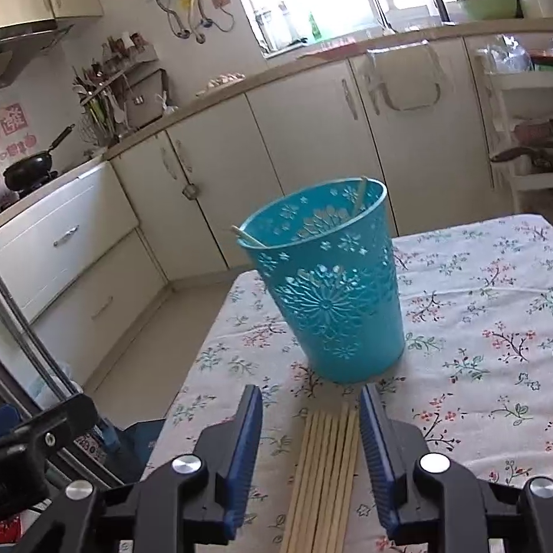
Can you estimate how long the turquoise basket is? -> 19.0 cm
Does a 6 cm opening suffice to grasp the turquoise basket across its width? -> No
Tell me the distance from the camera to the pale chopstick at 299,470. -> 27.1 cm
